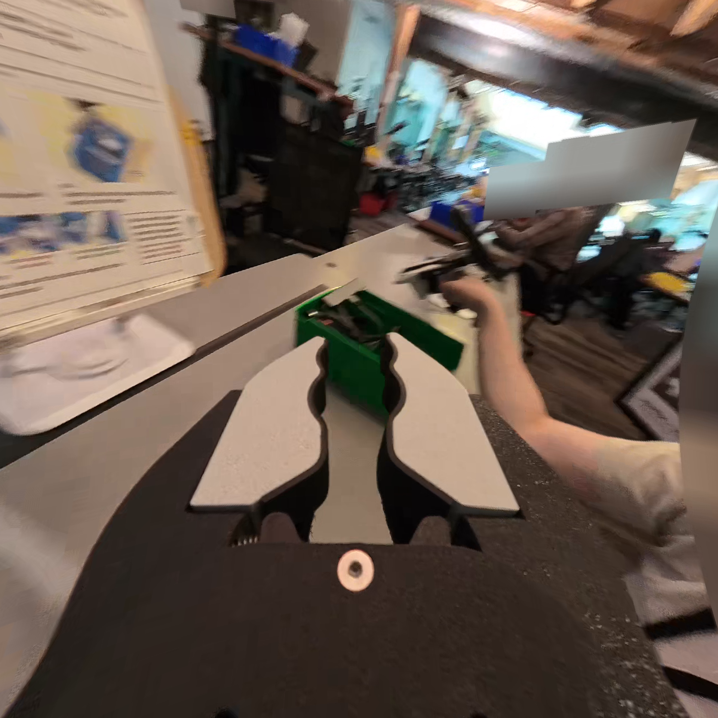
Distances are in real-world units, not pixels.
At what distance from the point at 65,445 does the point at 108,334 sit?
191 millimetres

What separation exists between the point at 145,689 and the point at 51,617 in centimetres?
33.9

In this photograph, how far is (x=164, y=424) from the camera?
0.389 m

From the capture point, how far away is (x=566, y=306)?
2.034 meters

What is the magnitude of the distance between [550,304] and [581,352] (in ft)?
4.758

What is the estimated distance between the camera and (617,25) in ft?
13.052

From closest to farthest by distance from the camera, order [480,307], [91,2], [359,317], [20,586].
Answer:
[20,586]
[91,2]
[480,307]
[359,317]

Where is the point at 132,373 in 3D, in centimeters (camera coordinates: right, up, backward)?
(-32.1, -2.1, -42.6)

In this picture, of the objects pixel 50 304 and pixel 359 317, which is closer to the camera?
pixel 50 304

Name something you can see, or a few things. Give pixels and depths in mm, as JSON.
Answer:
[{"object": "bin", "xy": [349, 369], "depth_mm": 513}, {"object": "printed poster board", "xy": [85, 155], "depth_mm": 287}, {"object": "white tray", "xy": [77, 369], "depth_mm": 398}]

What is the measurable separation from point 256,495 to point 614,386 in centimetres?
353.5

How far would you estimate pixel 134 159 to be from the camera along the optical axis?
0.326 m

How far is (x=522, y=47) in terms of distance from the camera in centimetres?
459.2

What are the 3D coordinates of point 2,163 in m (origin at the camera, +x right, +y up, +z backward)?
(-0.286, 0.157, -0.242)

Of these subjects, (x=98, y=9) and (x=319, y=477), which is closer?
(x=319, y=477)

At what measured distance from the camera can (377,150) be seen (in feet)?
14.045

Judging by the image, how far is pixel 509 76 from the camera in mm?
4815

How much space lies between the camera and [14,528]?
271 millimetres
